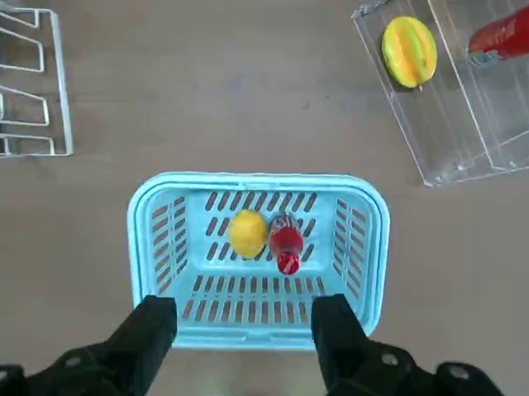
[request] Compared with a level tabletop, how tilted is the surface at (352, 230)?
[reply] 84 deg.
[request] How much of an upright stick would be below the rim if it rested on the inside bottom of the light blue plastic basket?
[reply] 17.8 centimetres.
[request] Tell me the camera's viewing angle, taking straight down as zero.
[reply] 11 deg.
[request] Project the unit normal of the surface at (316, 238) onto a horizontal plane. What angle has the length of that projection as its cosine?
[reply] 89 deg.
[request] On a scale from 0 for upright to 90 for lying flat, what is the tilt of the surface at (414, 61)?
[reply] 37 deg.
